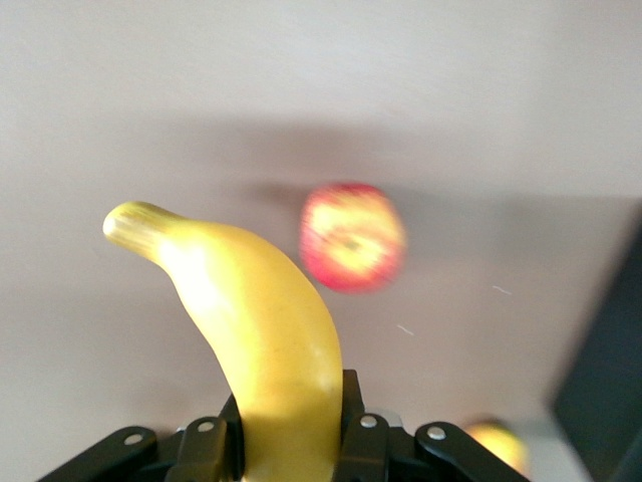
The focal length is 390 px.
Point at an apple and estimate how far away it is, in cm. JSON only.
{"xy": [353, 233], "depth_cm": 24.8}
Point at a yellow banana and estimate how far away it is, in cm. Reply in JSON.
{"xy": [264, 320], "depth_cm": 11.6}
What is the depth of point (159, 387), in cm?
36.5
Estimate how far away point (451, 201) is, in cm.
30.0
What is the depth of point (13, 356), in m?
0.35
